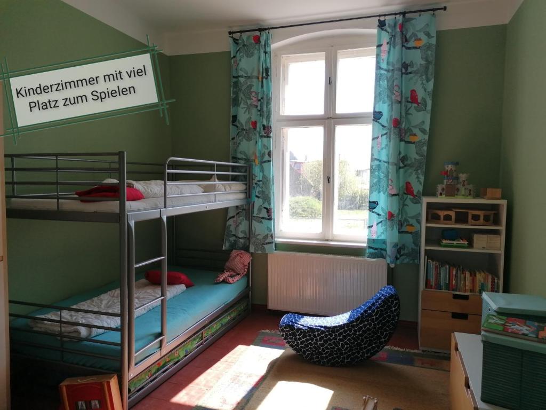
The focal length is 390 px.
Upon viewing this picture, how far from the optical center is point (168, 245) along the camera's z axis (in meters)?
4.25

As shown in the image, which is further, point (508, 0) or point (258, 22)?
point (258, 22)

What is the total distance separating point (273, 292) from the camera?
388cm

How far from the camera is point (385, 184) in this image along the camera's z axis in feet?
11.3

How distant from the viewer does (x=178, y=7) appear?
3.48 m

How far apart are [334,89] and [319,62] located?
13.2 inches

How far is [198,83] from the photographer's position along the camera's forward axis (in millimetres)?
4129

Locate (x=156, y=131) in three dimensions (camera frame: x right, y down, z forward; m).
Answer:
(-1.21, -0.77, 4.04)

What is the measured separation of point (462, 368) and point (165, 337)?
5.60ft

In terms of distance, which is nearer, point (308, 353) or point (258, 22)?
point (308, 353)

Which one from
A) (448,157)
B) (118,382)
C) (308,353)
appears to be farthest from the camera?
(448,157)

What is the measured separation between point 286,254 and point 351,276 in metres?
0.65

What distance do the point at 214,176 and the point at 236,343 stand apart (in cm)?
142

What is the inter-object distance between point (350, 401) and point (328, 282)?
53.0 inches

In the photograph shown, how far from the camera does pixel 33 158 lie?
2643 millimetres

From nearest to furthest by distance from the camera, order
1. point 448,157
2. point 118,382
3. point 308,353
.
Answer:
point 118,382
point 308,353
point 448,157

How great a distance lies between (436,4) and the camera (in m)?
3.34

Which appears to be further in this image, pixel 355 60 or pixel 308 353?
pixel 355 60

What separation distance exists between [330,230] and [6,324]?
2.71 m

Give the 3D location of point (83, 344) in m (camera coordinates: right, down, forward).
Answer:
(-1.09, 0.80, 2.22)

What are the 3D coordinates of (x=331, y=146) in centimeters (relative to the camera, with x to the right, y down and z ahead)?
(57, -57, 381)

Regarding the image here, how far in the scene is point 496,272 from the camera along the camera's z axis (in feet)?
10.3

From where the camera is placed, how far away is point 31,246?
2.71 m
